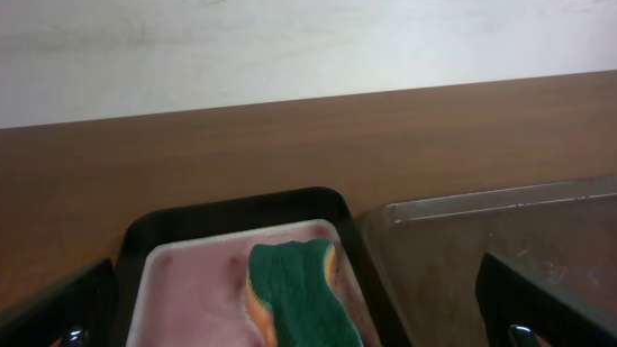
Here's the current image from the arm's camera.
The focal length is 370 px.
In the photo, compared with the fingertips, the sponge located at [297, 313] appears lower.
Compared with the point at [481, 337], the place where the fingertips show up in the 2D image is higher.
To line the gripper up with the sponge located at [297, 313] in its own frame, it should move 0.1 inches left and 5.1 inches down.
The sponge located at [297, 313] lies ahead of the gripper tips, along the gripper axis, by 3.7 inches.
